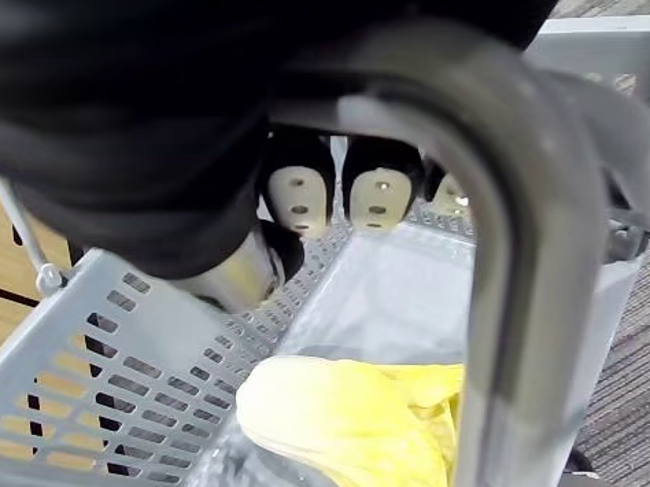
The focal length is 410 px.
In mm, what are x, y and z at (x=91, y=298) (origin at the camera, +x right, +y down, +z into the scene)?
(-146, 34, 250)

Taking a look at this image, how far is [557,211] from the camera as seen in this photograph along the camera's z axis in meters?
0.056

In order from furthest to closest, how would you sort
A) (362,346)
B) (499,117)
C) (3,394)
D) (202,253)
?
(362,346)
(3,394)
(202,253)
(499,117)

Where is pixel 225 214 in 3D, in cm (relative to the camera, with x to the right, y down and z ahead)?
(-1.8, -0.5, 7.3)

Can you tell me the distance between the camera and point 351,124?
6.7 centimetres

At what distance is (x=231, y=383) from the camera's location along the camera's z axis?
1.163 feet

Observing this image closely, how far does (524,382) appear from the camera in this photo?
7.1cm

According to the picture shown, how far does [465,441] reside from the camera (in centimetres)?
8.7

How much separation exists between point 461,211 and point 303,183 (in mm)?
44

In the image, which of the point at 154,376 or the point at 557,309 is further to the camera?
the point at 154,376

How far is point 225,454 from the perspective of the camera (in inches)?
13.76

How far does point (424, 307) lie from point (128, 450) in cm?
25.7

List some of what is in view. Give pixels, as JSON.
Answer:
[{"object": "yellow leafy vegetable", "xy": [365, 427]}, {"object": "basket", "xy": [48, 412]}]

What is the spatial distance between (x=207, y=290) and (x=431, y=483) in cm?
23.1

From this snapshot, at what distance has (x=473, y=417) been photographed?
82 millimetres

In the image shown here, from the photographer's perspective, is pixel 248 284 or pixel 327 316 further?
pixel 327 316

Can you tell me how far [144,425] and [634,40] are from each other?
0.376 metres

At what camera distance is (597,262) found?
0.199 feet
